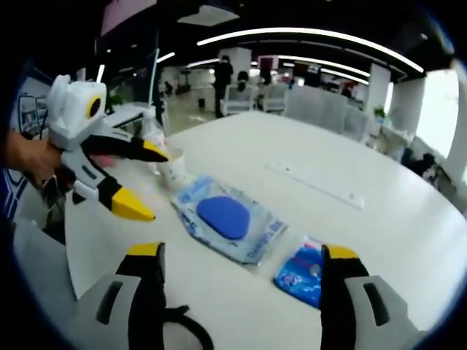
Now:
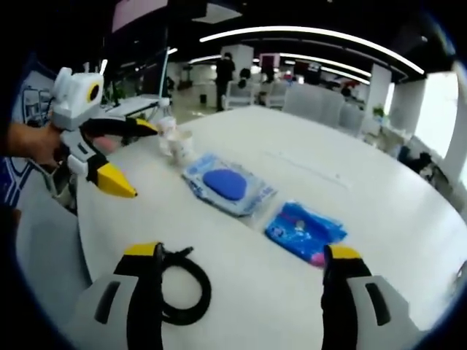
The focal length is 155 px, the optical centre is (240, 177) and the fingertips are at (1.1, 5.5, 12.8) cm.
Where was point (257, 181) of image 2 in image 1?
[263, 212]
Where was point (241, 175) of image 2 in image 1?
[242, 204]
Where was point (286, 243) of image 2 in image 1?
[298, 293]
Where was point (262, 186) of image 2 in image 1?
[268, 219]
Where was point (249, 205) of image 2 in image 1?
[254, 247]
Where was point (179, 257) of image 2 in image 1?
[176, 314]
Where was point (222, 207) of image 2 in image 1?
[220, 250]
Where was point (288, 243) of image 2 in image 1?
[301, 293]
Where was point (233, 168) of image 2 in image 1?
[233, 195]
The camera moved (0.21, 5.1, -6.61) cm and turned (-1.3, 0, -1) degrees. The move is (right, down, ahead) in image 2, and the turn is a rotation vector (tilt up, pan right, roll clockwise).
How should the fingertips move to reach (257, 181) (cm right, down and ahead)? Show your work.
Match in image 1: (263, 212)
Lens distortion: small
With the camera's turn undone = (263, 212) rotated by (1.3, 0, 1) degrees = (262, 209)
Parallax in y = 209 - 181 = 28 px
Pixels from centre = 209 - 177 = 32 px
Depth = (focal length · move down - pixels from centre · move ahead) / parallax = (155 · 5.1 - 32 · (-6.61)) / 28 = (790.5 - (-211.52)) / 28 = 1002.02 / 28 = 35.8 cm
Right of the camera ≈ 4.1 cm
Down from the camera ≈ 0.8 cm
Offset = (right, down, depth) - fingertips = (4.1, 0.8, 35.8) - (1.1, 5.5, 12.8) = (3.0, -4.7, 23.0) cm
Is that point where the fingertips would close? no
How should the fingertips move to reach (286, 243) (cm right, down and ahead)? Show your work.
Match in image 1: (298, 293)
Lens distortion: too large to triangulate
Depth ≈ 22.9 cm
Right of the camera ≈ 7.5 cm
Down from the camera ≈ 10.9 cm
Offset = (right, down, depth) - fingertips = (7.5, 10.9, 22.9) - (1.1, 5.5, 12.8) = (6.4, 5.4, 10.1) cm
Is that point where the fingertips would close? no
